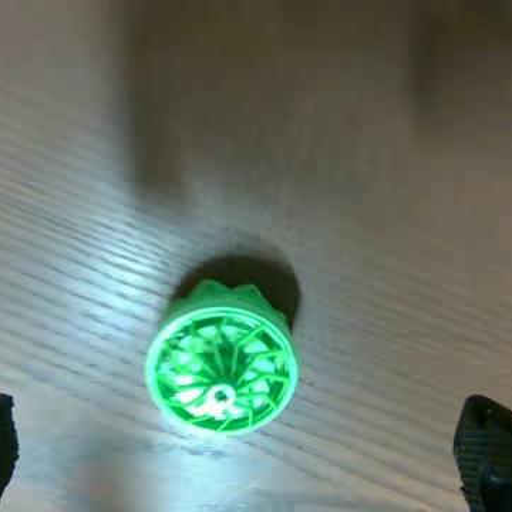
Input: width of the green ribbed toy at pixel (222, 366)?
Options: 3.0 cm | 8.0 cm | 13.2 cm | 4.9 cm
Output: 4.9 cm
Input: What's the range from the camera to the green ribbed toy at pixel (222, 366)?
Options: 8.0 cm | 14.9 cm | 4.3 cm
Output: 14.9 cm
